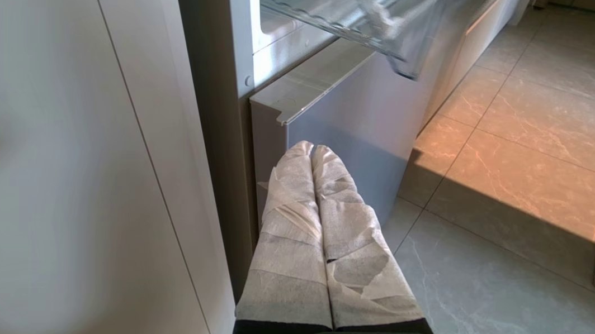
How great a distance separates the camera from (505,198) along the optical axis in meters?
1.34

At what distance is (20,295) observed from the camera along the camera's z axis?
26.3cm

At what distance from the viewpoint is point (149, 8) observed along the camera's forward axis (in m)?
0.26

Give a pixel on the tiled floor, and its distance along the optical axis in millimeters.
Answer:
(508, 239), 1216 millimeters

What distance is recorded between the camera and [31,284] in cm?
26.7

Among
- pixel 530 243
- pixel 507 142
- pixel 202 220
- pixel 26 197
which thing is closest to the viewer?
pixel 26 197

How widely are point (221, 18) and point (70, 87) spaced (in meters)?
0.14

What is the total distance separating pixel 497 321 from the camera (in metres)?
1.02

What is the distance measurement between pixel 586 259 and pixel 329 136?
117.2 cm

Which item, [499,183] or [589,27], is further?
[589,27]

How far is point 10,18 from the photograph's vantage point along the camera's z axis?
0.19 m

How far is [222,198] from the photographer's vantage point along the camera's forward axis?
1.556ft

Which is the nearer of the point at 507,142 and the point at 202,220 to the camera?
the point at 202,220

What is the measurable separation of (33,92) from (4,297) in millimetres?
158

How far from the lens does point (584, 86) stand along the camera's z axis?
1874mm

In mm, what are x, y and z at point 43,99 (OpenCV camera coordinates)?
(-160, -43, 220)

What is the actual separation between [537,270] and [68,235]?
50.35 inches

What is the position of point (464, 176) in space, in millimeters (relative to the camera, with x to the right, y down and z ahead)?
(627, 35, 1410)
